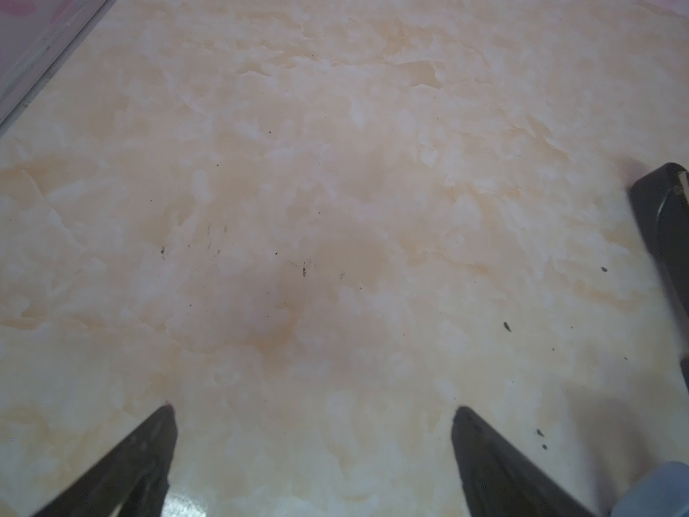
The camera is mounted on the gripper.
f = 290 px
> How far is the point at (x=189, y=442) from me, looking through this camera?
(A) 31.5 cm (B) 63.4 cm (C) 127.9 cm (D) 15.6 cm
D
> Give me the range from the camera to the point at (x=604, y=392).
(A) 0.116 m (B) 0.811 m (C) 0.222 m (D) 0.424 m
C
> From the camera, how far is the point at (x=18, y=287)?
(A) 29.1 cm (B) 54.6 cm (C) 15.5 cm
C
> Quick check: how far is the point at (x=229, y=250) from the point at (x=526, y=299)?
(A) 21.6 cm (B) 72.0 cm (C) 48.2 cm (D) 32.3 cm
A
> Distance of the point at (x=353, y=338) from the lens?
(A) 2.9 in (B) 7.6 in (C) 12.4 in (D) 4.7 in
B
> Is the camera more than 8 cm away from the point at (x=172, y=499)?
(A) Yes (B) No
A
